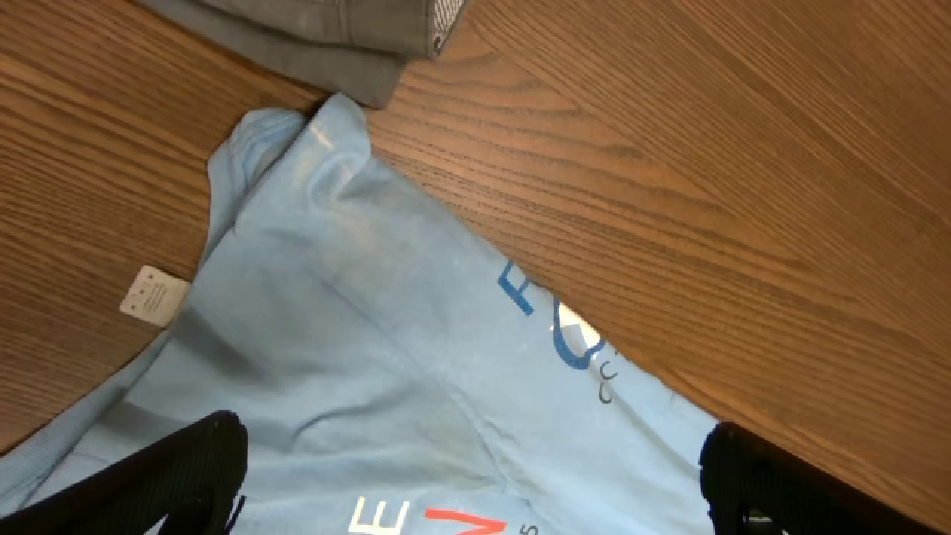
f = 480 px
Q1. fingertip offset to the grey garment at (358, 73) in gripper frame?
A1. 5.6 cm left, 5.5 cm up, 17.7 cm forward

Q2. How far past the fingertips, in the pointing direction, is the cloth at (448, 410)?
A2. 15.9 cm

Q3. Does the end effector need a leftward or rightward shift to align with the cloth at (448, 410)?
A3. Left

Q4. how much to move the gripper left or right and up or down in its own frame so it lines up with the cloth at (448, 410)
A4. 1.8 cm left, 13.8 cm down

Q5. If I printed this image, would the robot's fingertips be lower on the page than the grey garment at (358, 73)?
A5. Yes

